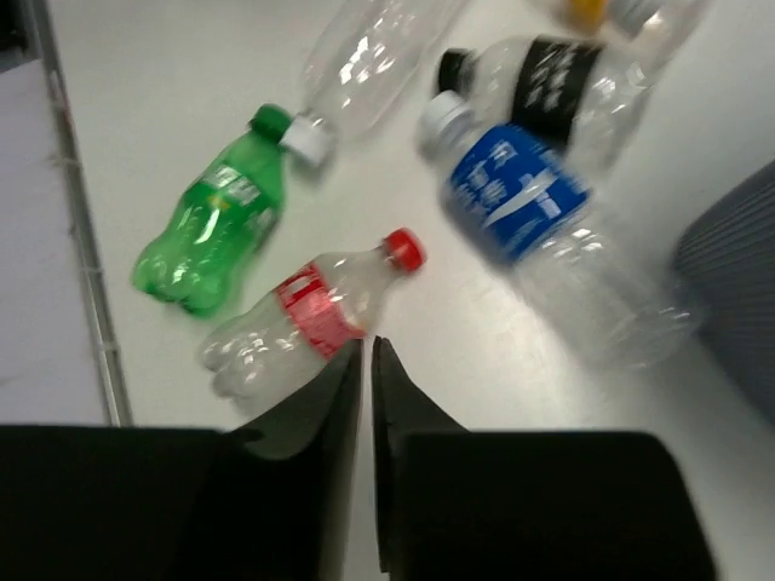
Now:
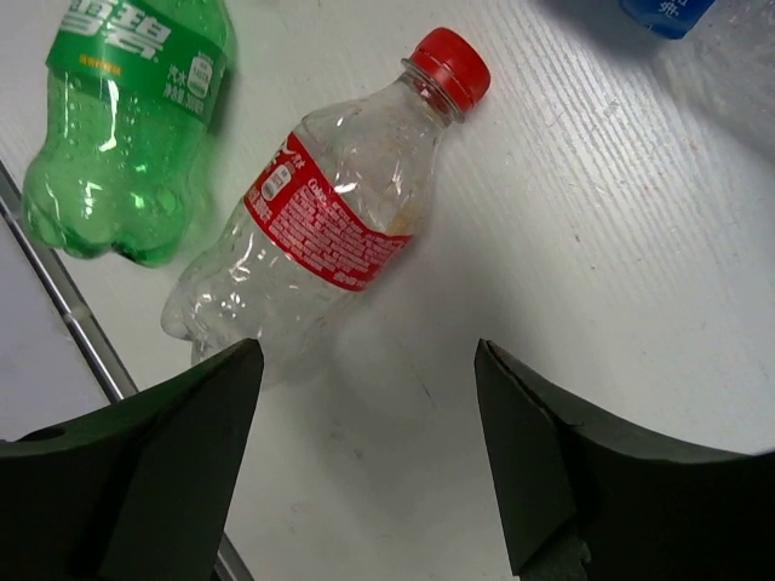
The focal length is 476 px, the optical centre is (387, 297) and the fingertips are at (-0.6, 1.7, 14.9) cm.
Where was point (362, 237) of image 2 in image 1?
[337, 326]
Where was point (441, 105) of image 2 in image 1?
[397, 266]
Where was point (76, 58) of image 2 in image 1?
[205, 196]
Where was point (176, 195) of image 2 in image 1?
[222, 281]
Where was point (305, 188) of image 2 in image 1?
[315, 291]
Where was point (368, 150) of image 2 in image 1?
[352, 281]
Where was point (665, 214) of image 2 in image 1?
[509, 353]
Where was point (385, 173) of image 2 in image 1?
[358, 295]
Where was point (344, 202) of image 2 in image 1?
[333, 305]
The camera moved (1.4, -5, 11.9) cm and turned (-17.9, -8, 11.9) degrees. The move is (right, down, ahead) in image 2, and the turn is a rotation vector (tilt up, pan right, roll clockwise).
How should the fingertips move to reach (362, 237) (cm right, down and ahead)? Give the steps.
Match in image 1: (337, 326)
Lens distortion: small
Corrected for the turn = (337, 326) rotated by (17.9, 8, -11.9) degrees = (395, 179)
Shift in y = 179 − 237 = -58 px
Pixels from centre = 179 − 297 = -118 px
Depth = (focal length × move down − pixels from centre × move ahead) ÷ shift = (476 × (-5) − (-118) × 11.9) ÷ (-58) = (-2380 − (-1404.2)) ÷ (-58) = -975.8 ÷ (-58) = 16.8 cm
Right of the camera = (x − centre x) × depth ÷ focal length = (362 − 387) × 16.8 ÷ 476 = -0.9 cm
Down from the camera = (y − centre y) × depth ÷ focal length = (237 − 297) × 16.8 ÷ 476 = -2.1 cm
Offset = (right, down, depth) − fingertips = (-0.9, -2.1, 16.8) − (-0.6, 1.7, 14.9) = (-0.3, -3.8, 1.9) cm
Between the fingers? no
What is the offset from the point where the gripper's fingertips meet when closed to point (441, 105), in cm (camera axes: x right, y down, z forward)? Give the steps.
Match in image 1: (397, 266)
Lens distortion: small
Corrected for the turn = (397, 266) rotated by (17.9, 8, -11.9) degrees = (444, 99)
Shift in y = 99 − 105 = -6 px, too small to triangulate
Estimated depth ≈ 17.3 cm
Right of the camera = (x − centre x) × depth ÷ focal length = (441 − 387) × 17.3 ÷ 476 = 2.0 cm
Down from the camera = (y − centre y) × depth ÷ focal length = (105 − 297) × 17.3 ÷ 476 = -7.0 cm
Offset = (right, down, depth) − fingertips = (2.0, -7.0, 17.3) − (-0.6, 1.7, 14.9) = (2.6, -8.7, 2.4) cm
Between the fingers? no
